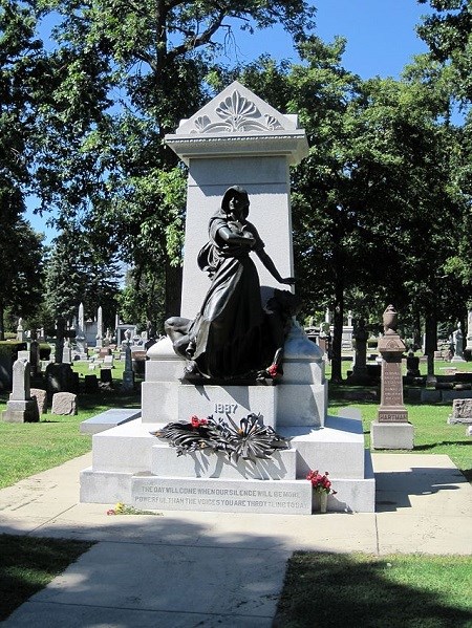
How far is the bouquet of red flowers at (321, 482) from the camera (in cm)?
684.4
